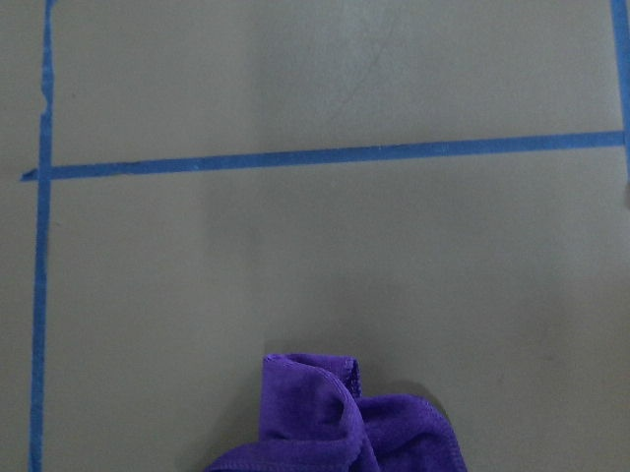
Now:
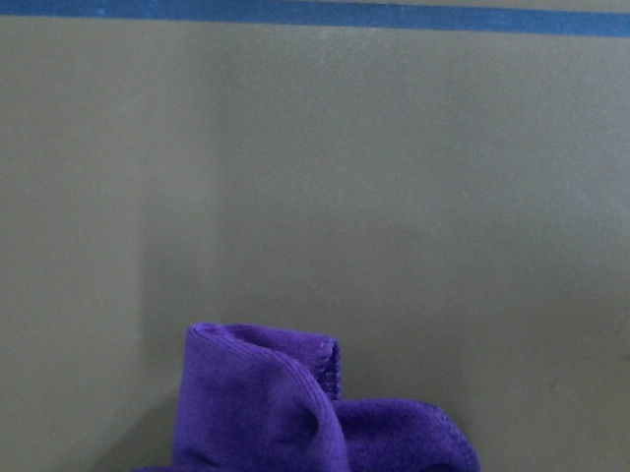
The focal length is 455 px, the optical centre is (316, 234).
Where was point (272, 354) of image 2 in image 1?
[316, 369]
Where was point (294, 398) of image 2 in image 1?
[331, 394]
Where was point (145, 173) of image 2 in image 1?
[229, 263]
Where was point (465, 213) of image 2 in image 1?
[431, 272]
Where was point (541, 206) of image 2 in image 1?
[481, 264]
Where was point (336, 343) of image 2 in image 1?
[355, 361]
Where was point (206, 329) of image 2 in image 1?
[274, 357]
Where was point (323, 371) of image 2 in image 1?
[348, 379]
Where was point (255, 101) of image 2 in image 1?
[293, 213]
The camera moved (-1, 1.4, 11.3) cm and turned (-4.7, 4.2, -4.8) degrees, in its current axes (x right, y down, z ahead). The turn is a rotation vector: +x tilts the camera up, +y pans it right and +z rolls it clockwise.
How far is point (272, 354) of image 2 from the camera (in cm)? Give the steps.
Same point in image 1: (316, 369)
Lens distortion: small
Corrected for the turn = (316, 369) rotated by (4.7, -4.2, 4.8) degrees = (273, 328)
Disparity in y = 328 - 354 = -26 px
Pixels from centre = 328 - 234 = 94 px
Depth = (focal length × move down - pixels from centre × move ahead) / disparity = (455 × 1.4 - 94 × 11.3) / (-26) = (637 - 1062.2) / (-26) = -425.2 / (-26) = 16.4 cm
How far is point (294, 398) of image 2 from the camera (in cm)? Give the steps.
Same point in image 1: (331, 394)
Lens distortion: small
Corrected for the turn = (331, 394) rotated by (4.7, -4.2, 4.8) degrees = (286, 353)
Disparity in y = 353 - 398 = -45 px
Pixels from centre = 353 - 234 = 119 px
Depth = (focal length × move down - pixels from centre × move ahead) / disparity = (455 × 1.4 - 119 × 11.3) / (-45) = (637 - 1344.7) / (-45) = -707.7 / (-45) = 15.7 cm
